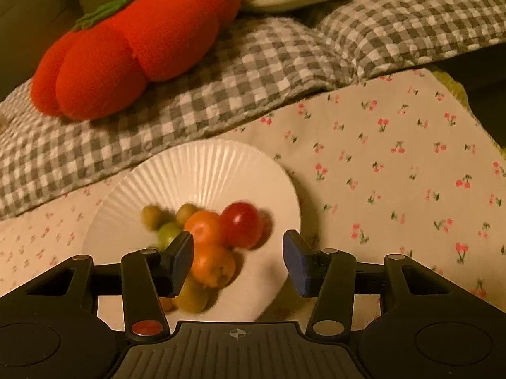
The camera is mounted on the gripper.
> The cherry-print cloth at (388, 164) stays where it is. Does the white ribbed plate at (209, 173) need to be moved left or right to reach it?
right
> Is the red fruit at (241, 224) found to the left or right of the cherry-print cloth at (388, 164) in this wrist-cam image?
left
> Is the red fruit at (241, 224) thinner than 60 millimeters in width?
yes
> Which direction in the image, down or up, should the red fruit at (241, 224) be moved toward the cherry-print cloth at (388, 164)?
up
